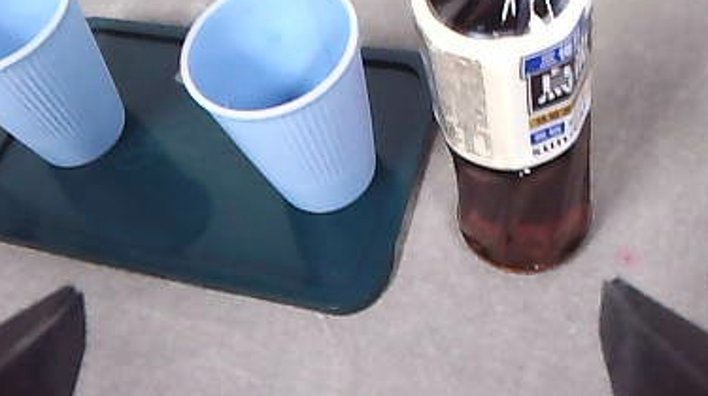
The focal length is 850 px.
In the photo, the tray located at column 197, row 225 is found to the left of the gripper.
Looking down the gripper's axis, the fingertips are behind the tray located at column 197, row 225 by 11.9 inches.
